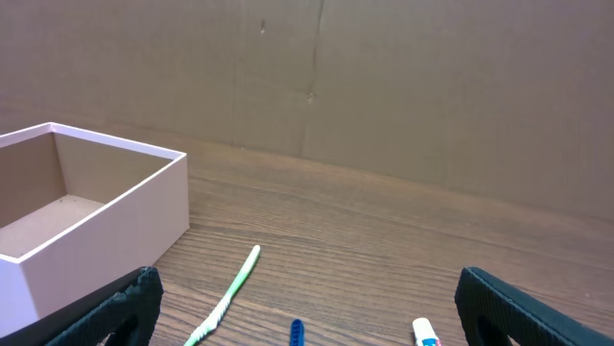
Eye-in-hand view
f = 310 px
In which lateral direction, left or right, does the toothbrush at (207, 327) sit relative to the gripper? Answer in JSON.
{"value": "left"}
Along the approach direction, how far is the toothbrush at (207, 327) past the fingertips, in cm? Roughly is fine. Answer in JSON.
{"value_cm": 12}
